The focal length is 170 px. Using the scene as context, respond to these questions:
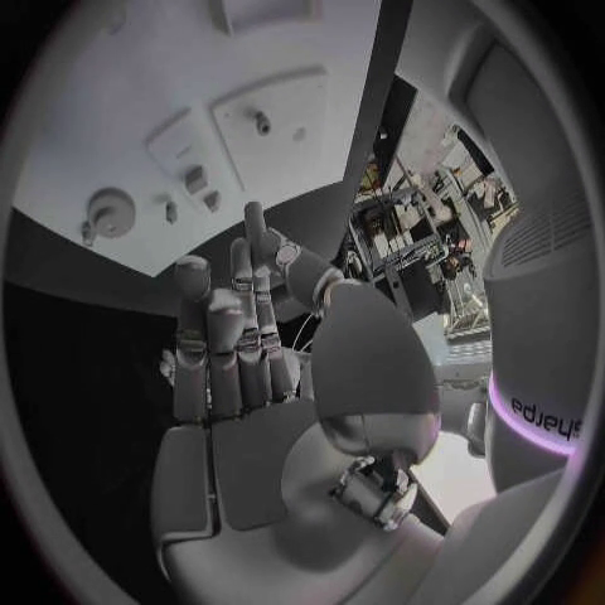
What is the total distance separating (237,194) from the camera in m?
0.209

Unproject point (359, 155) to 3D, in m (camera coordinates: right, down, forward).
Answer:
(0.099, -0.189, 0.225)

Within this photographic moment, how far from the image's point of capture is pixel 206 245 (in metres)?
0.274

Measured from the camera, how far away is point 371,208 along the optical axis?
104.2cm

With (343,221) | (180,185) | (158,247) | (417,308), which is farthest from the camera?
(417,308)

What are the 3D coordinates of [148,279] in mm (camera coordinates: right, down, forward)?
(-299, -36, 259)

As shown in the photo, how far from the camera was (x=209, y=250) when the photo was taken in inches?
11.56

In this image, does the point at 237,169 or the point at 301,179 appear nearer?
the point at 237,169

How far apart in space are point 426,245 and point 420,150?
3.626ft

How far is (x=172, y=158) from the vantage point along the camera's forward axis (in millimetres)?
120

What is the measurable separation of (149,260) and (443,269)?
319.7 centimetres

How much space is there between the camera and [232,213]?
0.239 metres

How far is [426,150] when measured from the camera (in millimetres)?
1289

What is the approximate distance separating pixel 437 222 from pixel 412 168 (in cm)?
76.8

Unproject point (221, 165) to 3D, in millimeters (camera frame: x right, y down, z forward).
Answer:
(-87, -124, 158)

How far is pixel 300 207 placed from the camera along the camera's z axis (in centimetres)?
30.0

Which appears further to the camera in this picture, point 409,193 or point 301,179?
point 409,193

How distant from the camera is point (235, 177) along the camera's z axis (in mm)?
181

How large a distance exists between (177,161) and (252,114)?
87 mm

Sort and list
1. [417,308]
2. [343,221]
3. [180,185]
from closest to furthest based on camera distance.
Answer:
[180,185]
[343,221]
[417,308]

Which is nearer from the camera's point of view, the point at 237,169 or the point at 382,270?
the point at 237,169

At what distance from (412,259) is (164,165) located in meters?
1.456

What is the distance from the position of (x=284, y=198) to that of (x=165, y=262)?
0.756 feet
